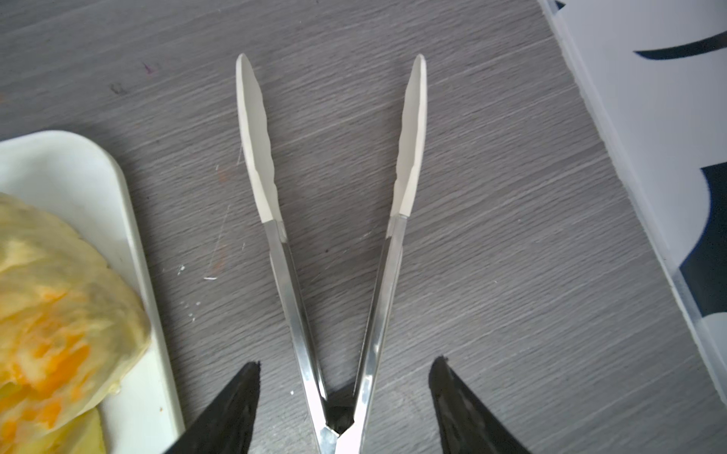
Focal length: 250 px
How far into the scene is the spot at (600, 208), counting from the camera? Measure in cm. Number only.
17.6

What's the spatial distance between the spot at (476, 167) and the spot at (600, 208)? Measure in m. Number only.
0.091

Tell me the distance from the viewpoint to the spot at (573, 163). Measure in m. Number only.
0.178

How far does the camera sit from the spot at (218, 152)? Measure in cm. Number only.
16.2

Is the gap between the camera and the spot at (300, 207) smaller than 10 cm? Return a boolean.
false

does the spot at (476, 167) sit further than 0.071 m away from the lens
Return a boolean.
true

